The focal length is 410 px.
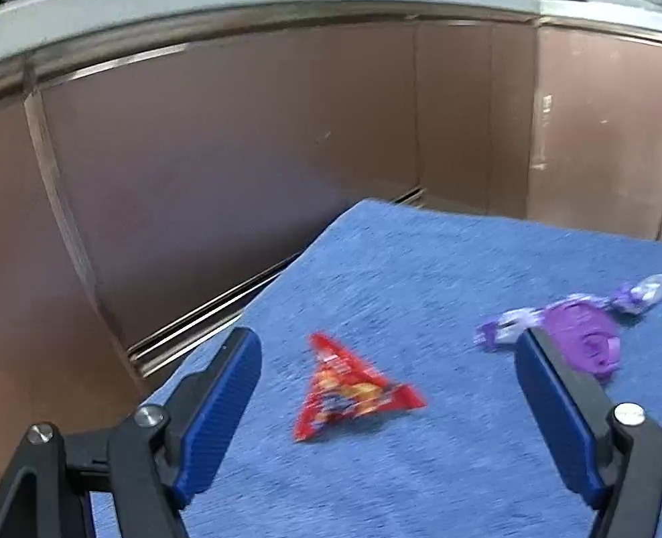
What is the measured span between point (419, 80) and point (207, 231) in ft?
1.418

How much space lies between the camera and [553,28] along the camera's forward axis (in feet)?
2.829

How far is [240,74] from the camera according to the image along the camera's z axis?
41.5cm

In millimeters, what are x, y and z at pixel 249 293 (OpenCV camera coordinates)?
(-107, 32, 531)

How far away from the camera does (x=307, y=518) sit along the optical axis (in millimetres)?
236

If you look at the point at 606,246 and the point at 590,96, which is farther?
the point at 590,96

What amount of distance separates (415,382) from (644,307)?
24.3cm

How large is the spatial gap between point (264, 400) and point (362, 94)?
1.435 feet

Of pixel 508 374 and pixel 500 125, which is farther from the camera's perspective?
pixel 500 125

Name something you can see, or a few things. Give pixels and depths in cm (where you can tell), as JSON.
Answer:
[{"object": "twisted purple film", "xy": [639, 293]}, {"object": "wrapper", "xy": [351, 390], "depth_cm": 27.3}, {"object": "cloth", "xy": [428, 520], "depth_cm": 22.3}]

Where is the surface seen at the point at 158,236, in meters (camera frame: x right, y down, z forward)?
(-0.189, -0.031, 0.420)

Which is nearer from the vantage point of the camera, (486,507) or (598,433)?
(598,433)

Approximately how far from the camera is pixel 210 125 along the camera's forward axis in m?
0.415

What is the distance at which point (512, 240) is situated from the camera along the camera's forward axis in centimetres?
47.5

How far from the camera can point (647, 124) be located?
2.616 ft

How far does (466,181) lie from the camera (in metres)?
0.864

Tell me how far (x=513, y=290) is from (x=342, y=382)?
9.03 inches

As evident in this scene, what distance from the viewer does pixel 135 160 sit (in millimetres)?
371
